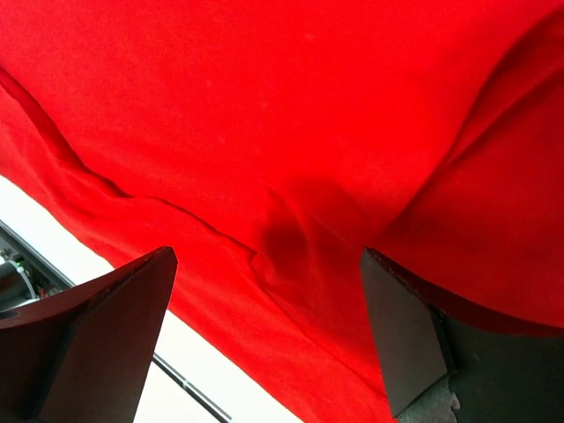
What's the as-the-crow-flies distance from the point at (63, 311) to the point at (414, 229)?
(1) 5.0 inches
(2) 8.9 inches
(1) 5.0 inches
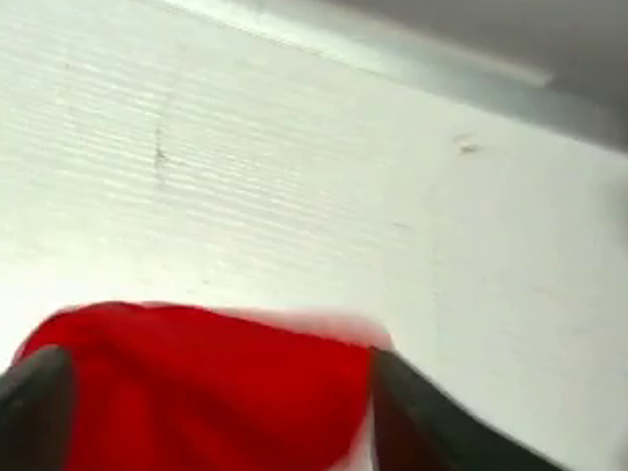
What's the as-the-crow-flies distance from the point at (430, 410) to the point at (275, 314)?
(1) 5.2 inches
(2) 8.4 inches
(2) 8.4 inches
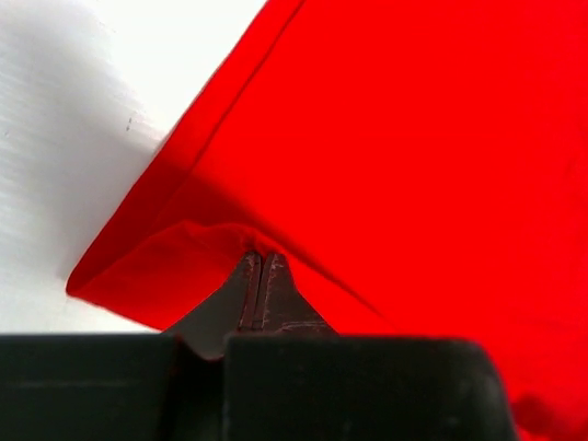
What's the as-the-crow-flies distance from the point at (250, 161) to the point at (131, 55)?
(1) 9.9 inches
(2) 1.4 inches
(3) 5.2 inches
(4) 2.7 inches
(4) 2.7 inches
